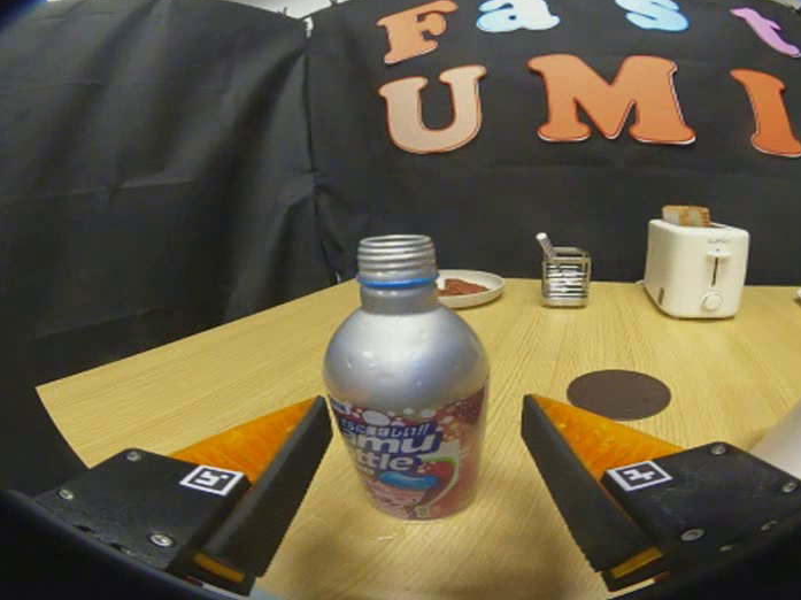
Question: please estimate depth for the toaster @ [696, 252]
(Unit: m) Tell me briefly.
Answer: Its depth is about 0.421 m.

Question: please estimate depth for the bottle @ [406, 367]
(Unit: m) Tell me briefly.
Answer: Its depth is about 0.140 m.

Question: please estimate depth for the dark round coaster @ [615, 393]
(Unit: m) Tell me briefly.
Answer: Its depth is about 0.301 m.

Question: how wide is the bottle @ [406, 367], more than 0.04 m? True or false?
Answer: True.

